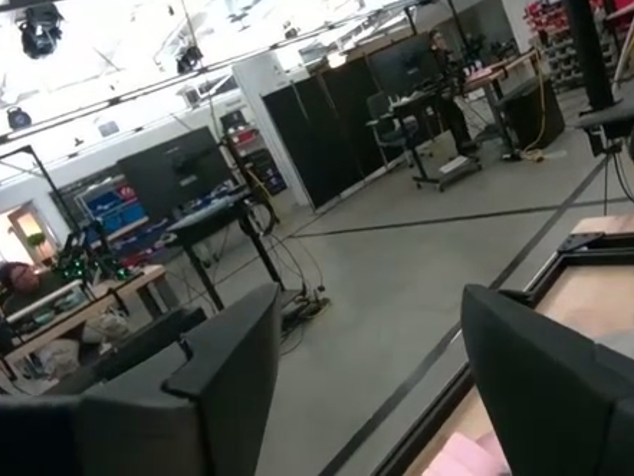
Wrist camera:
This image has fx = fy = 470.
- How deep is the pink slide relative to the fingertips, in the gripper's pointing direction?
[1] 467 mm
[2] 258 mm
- [2]
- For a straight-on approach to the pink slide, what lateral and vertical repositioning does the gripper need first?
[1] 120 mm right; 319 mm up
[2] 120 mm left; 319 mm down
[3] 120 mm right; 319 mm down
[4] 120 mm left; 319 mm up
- [3]
